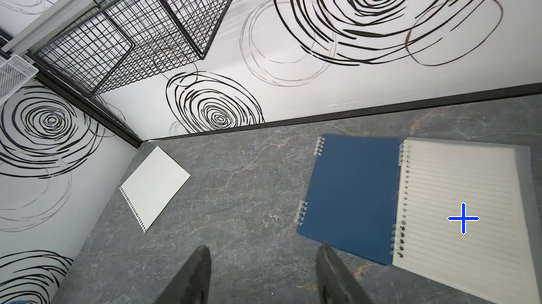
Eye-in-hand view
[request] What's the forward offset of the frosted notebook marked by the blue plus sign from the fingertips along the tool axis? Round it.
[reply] Looks like 16 centimetres.
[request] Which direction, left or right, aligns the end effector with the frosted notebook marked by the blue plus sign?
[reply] Right for the frosted notebook marked by the blue plus sign.
